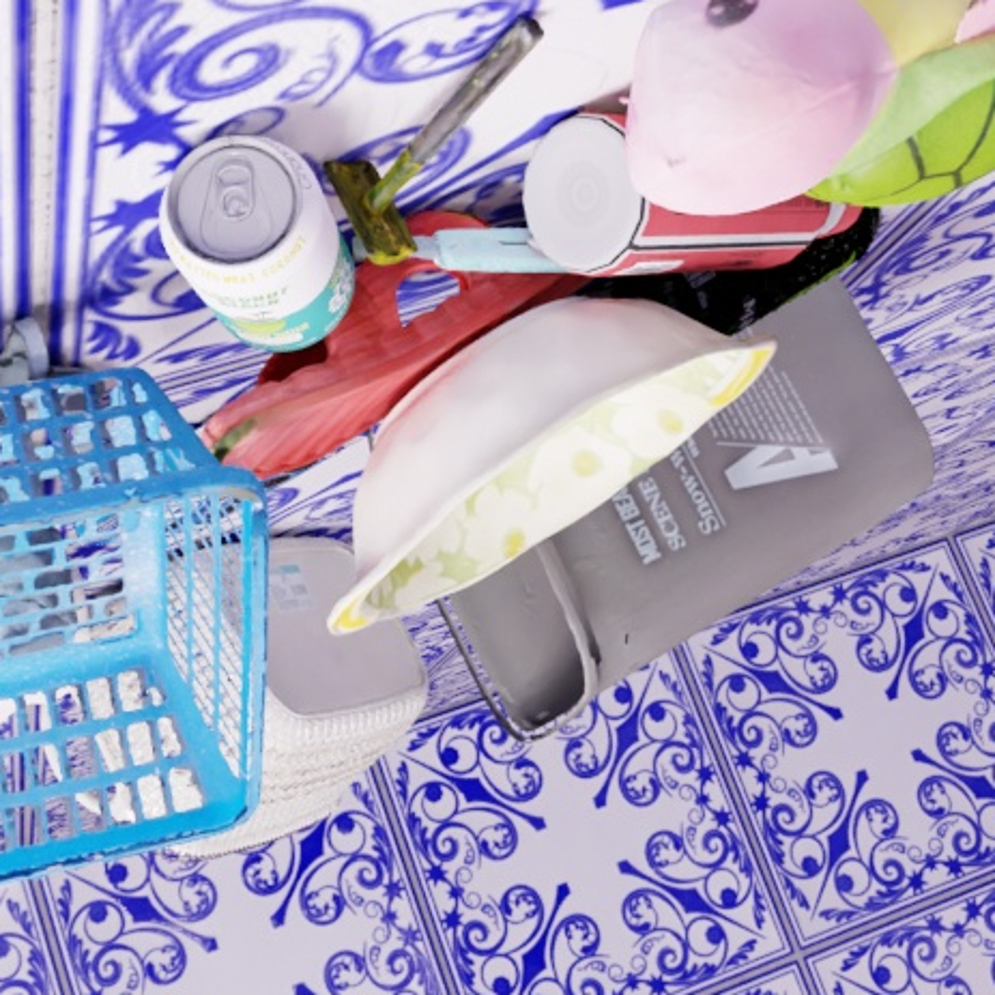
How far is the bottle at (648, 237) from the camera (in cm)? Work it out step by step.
Edges: (551, 128), (831, 235)
Real size across the line of sight ≈ 12.2 cm
Apparent size = √((831 - 551)² + (235 - 128)²) = 300 px
Focal length ≈ 1970 px
Depth = focal length × real size / apparent size = 1970 × 12.2 / 300 = 80.1 cm
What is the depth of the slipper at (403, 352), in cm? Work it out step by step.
Edges: (263, 479), (569, 275)
Real size across the line of sight ≈ 15.1 cm
Apparent size = √((569 - 263)² + (479 - 275)²) = 368 px
Depth = focal length × real size / apparent size = 1970 × 15.1 / 368 = 80.8 cm
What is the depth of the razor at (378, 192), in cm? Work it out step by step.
Edges: (331, 186), (542, 29)
Real size across the line of sight ≈ 9.1 cm
Apparent size = √((542 - 331)² + (186 - 29)²) = 263 px
Depth = focal length × real size / apparent size = 1970 × 9.1 / 263 = 68.2 cm
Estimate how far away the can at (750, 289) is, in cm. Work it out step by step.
Edges: (583, 293), (880, 214)
Real size across the line of sight ≈ 13.9 cm
Apparent size = √((880 - 583)² + (293 - 214)²) = 307 px
Depth = focal length × real size / apparent size = 1970 × 13.9 / 307 = 89.2 cm
